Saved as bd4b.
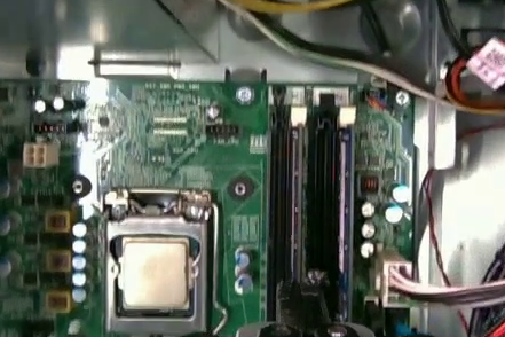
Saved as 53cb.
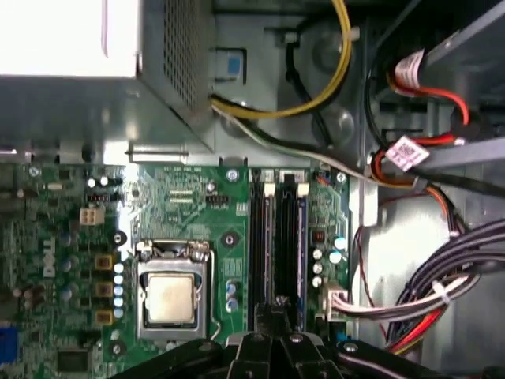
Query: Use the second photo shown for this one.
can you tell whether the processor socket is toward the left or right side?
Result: left
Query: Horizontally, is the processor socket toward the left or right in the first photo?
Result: left
